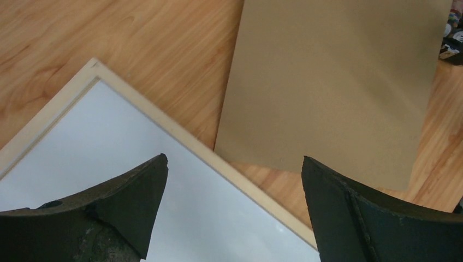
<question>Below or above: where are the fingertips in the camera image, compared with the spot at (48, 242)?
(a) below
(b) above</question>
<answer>(b)</answer>
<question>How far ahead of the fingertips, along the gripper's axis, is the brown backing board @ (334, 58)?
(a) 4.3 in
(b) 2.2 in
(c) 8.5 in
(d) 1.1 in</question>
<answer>(c)</answer>
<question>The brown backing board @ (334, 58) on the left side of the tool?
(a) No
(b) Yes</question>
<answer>(a)</answer>
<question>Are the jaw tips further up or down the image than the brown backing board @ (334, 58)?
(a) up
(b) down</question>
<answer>(b)</answer>
